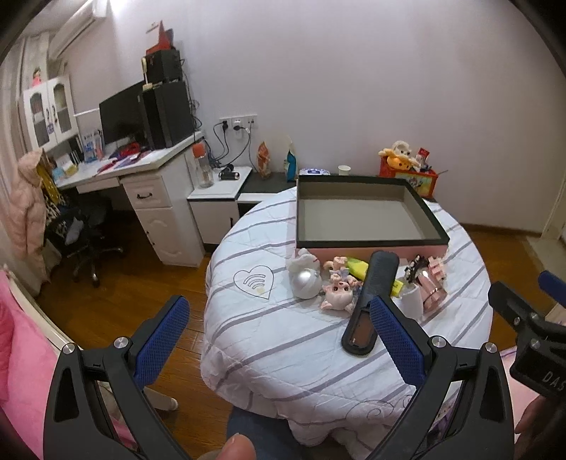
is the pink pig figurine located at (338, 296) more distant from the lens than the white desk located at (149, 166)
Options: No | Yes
No

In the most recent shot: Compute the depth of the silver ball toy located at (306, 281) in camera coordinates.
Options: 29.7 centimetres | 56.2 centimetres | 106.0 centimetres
29.7 centimetres

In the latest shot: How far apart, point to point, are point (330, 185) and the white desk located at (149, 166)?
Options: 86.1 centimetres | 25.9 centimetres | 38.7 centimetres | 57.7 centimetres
86.1 centimetres

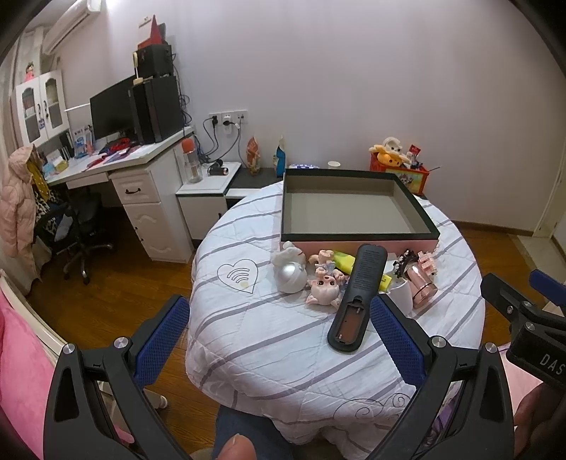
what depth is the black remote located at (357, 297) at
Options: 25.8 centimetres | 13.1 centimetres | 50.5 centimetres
25.8 centimetres

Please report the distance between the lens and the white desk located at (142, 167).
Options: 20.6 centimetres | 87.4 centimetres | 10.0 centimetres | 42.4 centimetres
87.4 centimetres

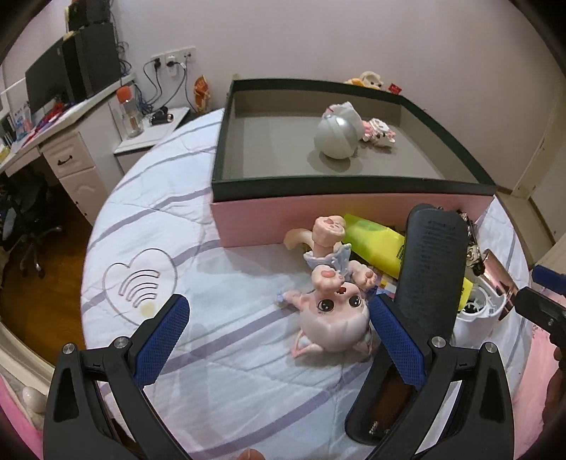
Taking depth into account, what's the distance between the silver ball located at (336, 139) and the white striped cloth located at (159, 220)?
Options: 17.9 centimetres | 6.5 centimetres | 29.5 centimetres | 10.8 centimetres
17.9 centimetres

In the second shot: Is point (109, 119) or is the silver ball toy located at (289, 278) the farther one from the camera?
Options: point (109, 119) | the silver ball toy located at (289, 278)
point (109, 119)

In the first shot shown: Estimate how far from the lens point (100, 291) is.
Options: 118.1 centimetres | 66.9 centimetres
118.1 centimetres

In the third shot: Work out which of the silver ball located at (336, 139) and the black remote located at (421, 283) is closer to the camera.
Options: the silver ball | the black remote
the black remote

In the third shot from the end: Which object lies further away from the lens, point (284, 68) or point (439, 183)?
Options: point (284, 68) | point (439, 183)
point (439, 183)

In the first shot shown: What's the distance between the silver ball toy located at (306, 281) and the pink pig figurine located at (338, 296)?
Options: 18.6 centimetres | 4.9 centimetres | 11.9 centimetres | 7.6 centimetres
4.9 centimetres

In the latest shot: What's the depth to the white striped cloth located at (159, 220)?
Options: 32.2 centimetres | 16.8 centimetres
16.8 centimetres

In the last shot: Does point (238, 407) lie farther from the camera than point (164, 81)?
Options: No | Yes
No

